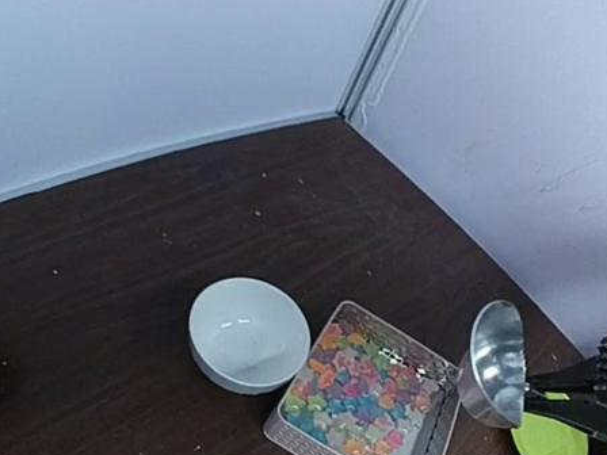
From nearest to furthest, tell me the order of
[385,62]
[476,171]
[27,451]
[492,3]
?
[27,451] < [492,3] < [476,171] < [385,62]

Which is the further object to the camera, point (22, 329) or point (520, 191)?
point (520, 191)

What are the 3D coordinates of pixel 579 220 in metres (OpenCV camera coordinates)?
(0.458, -0.021, 0.668)

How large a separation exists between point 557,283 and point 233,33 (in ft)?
2.224

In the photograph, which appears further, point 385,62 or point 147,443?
point 385,62

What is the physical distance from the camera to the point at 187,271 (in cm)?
52.2

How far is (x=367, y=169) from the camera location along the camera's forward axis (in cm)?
79.4

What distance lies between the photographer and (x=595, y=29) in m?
0.555

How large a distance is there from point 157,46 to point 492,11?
1.749 feet

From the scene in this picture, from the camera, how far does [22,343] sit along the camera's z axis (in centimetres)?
39.1

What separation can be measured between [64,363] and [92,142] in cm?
31.2

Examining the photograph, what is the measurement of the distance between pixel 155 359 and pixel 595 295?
0.701 metres

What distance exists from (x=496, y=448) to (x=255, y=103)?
2.094ft

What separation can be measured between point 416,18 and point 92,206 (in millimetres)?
645

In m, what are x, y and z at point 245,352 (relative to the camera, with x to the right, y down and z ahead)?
(-0.060, 0.129, 0.459)

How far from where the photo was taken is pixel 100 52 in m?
0.493

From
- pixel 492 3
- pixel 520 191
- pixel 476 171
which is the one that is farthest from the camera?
pixel 476 171

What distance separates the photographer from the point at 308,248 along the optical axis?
0.613 m

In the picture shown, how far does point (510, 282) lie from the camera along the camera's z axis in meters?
0.712

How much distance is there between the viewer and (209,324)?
43.8cm

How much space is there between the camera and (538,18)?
0.617 metres

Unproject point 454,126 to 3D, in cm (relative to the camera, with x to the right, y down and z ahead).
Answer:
(27.6, -18.9, 79.8)

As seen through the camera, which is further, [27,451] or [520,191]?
[520,191]
